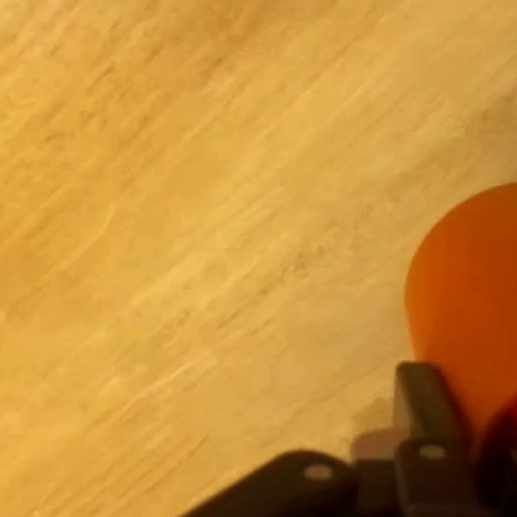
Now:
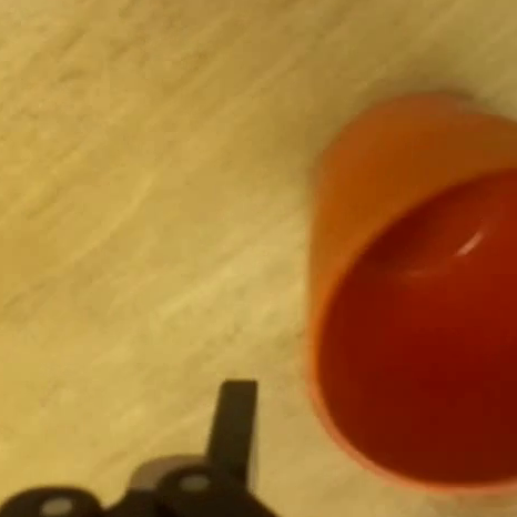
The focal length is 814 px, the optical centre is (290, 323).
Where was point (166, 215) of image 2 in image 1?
[127, 232]
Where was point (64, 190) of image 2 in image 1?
[52, 218]
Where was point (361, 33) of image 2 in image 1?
[257, 98]
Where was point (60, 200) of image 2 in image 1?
[49, 225]
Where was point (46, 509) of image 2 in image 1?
on the gripper
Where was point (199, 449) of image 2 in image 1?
[163, 408]
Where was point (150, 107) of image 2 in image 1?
[111, 156]
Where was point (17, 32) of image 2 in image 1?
[14, 109]
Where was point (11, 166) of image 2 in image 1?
[13, 203]
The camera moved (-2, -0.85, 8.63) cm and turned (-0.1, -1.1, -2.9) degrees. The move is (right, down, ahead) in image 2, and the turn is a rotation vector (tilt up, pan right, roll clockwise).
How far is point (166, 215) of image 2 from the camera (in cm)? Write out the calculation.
In image 1: (127, 232)
Lens distortion: small
With the camera's turn undone = (127, 232) rotated by (0.1, 1.1, 2.9) degrees = (148, 223)
Parallax in x = 148 - 166 = -18 px
Pixels from centre = 148 - 290 = -142 px
Depth = (focal length · move right - pixels from centre · move ahead) / parallax = (814 · (-2) - (-142) · 8.63) / (-18) = (-1628 - (-1225.46)) / (-18) = -402.54 / (-18) = 22.4 cm
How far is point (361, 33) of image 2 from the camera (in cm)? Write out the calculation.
In image 1: (257, 98)
Lens distortion: small
With the camera's turn undone = (257, 98) rotated by (0.1, 1.1, 2.9) degrees = (284, 96)
Parallax in x = 284 - 361 = -77 px
Pixels from centre = 284 - 290 = -6 px
Depth = (focal length · move right - pixels from centre · move ahead) / parallax = (814 · (-2) - (-6) · 8.63) / (-77) = (-1628 - (-51.78)) / (-77) = -1576.22 / (-77) = 20.5 cm
